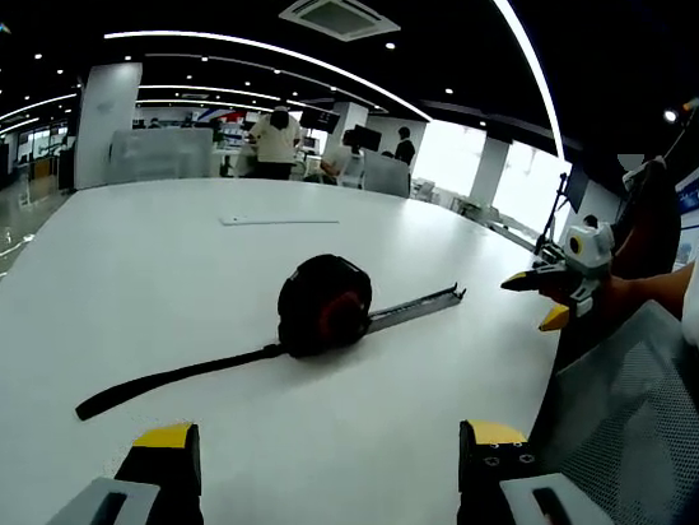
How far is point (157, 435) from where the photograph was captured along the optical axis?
2.56 inches

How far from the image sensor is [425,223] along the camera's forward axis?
101.2 cm

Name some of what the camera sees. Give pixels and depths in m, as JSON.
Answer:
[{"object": "tape measure", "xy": [325, 305], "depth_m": 0.210}]

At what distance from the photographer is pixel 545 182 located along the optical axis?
4329 mm

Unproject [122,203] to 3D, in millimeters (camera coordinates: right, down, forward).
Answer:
(-578, -175, 506)

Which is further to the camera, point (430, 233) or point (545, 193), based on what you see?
point (545, 193)

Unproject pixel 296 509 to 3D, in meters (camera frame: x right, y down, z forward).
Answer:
(-0.031, 0.141, 0.106)

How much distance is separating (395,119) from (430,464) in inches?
311.57

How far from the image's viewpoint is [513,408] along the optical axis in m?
0.22

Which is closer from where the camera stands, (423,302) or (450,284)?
(423,302)

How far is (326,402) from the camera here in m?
0.19

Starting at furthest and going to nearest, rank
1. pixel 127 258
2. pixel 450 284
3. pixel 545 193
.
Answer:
pixel 545 193 > pixel 450 284 > pixel 127 258

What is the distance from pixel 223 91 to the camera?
522.3 centimetres

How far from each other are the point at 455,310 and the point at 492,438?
340 mm

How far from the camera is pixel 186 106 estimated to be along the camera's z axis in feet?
17.04

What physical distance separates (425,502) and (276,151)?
348.1 cm

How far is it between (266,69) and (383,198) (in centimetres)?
567.0

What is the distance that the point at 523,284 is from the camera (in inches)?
14.49
